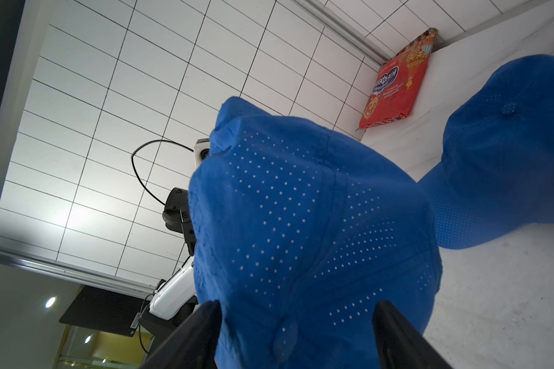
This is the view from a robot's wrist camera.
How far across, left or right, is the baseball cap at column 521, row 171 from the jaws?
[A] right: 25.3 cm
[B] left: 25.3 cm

A

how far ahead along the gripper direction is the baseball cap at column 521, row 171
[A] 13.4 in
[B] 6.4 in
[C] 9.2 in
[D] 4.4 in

B

